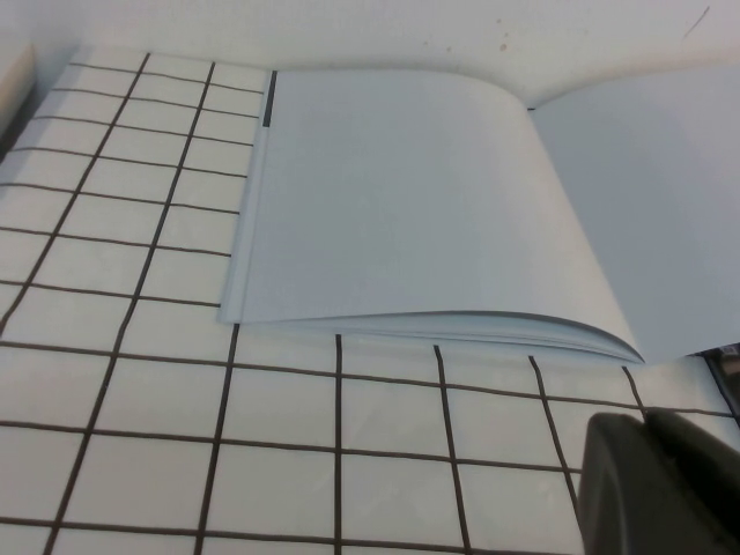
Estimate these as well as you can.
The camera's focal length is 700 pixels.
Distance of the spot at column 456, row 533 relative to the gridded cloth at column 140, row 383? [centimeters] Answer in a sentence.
Measured in 3D, the distance from the gridded cloth at column 140, row 383 to the spot at column 456, row 533 is 14.5cm.
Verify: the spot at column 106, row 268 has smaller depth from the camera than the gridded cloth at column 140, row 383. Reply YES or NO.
NO
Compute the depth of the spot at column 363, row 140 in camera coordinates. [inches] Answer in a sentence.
The z-distance from the camera to the spot at column 363, row 140 is 18.8in.
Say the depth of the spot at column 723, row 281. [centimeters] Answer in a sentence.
The camera is separated from the spot at column 723, row 281 by 39.8cm.
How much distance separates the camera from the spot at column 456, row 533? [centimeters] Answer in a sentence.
From the viewpoint of this photo, the spot at column 456, row 533 is 27.1cm away.
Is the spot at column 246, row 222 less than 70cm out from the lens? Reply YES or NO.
YES
